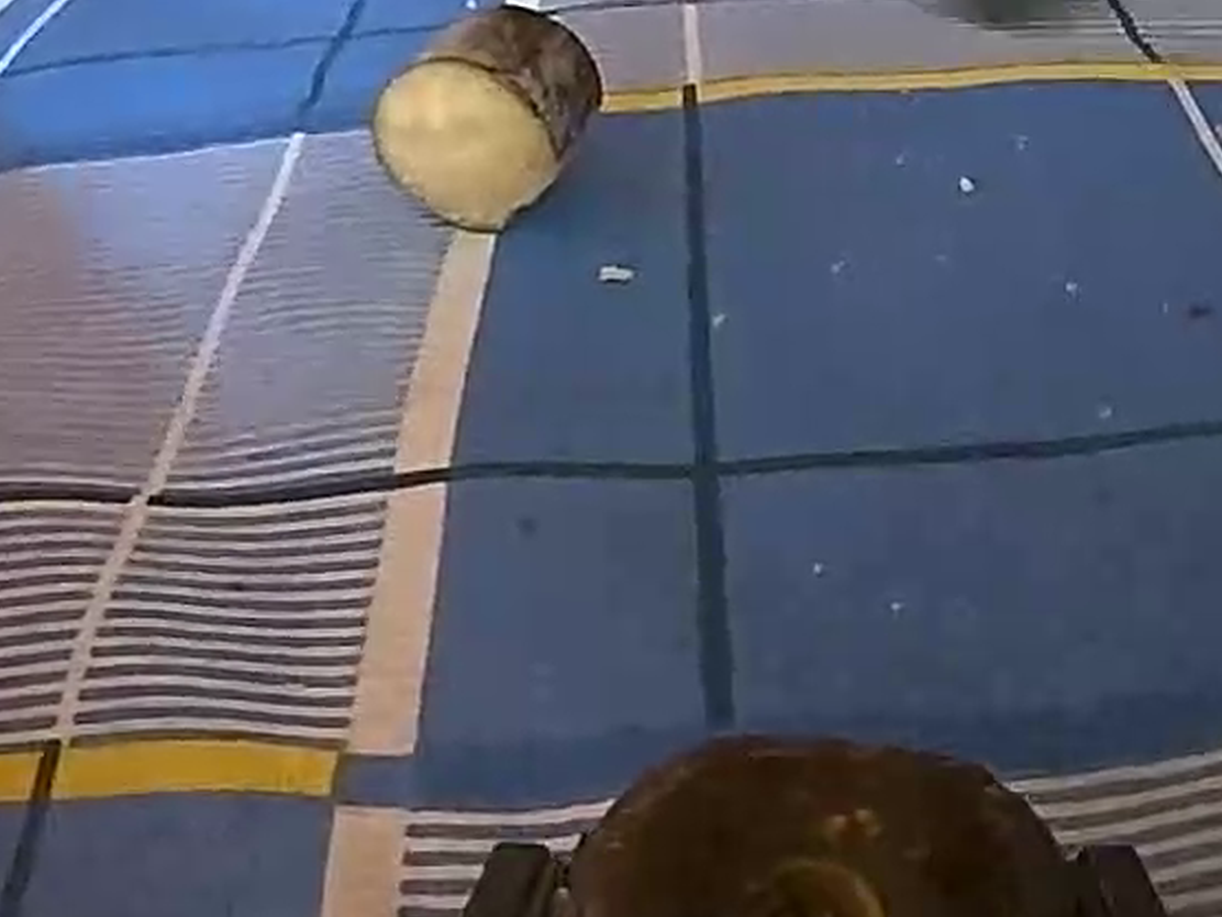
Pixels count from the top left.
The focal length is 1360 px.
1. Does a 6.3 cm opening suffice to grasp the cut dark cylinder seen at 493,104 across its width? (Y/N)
Y.
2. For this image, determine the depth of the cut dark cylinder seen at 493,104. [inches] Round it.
The camera is 8 in from the cut dark cylinder seen at 493,104.
